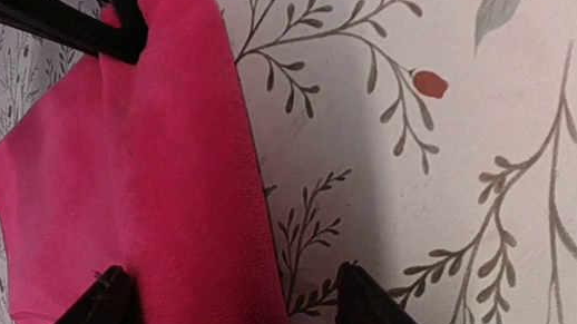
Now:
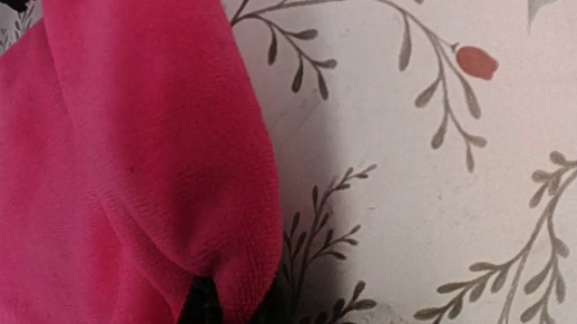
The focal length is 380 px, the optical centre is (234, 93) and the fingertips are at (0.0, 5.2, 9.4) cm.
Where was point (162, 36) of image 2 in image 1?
[180, 74]
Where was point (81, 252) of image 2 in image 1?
[124, 250]
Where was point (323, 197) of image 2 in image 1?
[311, 196]
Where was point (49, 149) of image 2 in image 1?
[97, 166]
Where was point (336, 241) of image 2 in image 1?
[322, 231]
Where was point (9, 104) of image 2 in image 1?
[61, 127]
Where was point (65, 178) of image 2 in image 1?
[110, 190]
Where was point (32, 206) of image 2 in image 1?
[82, 213]
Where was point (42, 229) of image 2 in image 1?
[91, 232]
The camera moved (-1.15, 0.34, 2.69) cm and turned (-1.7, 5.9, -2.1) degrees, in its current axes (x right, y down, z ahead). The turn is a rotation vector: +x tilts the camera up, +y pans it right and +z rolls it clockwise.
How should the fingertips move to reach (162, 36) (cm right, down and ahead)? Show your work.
Match in image 1: (180, 74)
Lens distortion: small
Corrected for the turn = (180, 74) rotated by (1.7, -5.9, 2.1) degrees = (140, 59)
Disparity in y = 59 - 36 = 23 px
Pixels from centre = 59 - 93 = -34 px
Depth = (focal length * move down - pixels from centre * move ahead) / disparity = (380 * 0.34 - (-34) * 2.69) / 23 = (129.2 - (-91.46)) / 23 = 220.66 / 23 = 9.6 cm
Right of the camera = (x - centre x) * depth / focal length = (162 - 234) * 9.6 / 380 = -1.8 cm
Down from the camera = (y - centre y) * depth / focal length = (36 - 93) * 9.6 / 380 = -1.4 cm
From the fingertips = (right, down, depth) - fingertips = (-1.8, -1.4, 9.6) - (0.0, 5.2, 9.4) = (-1.8, -6.6, 0.2) cm
Is that point where the fingertips would close? no
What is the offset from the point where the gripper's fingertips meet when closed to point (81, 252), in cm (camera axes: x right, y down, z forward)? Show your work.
Match in image 1: (124, 250)
Lens distortion: too large to triangulate
Estimated depth: about 11.6 cm
Right of the camera: about -5.2 cm
Down from the camera: about 5.5 cm
From the fingertips = (right, down, depth) - fingertips = (-5.2, 5.5, 11.6) - (0.0, 5.2, 9.4) = (-5.2, 0.3, 2.2) cm
Is that point where the fingertips would close? no
